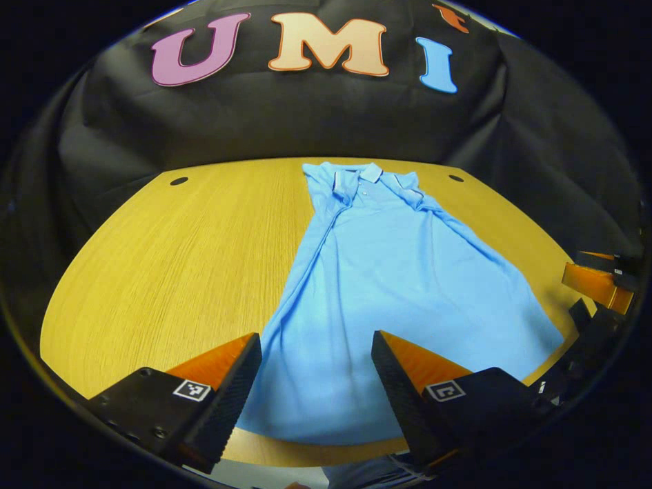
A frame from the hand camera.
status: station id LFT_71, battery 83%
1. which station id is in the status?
LFT_71
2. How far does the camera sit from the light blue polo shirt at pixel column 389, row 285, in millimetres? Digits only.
246
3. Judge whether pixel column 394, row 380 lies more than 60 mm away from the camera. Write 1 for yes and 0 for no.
1
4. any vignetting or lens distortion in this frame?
yes, fisheye distortion with dark corners
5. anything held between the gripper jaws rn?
no, jaws are open and not gripping anything
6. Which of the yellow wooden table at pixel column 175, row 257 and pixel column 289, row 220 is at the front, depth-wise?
yellow wooden table at pixel column 175, row 257
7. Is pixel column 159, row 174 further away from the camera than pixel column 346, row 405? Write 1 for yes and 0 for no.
1
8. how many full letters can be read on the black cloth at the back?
three
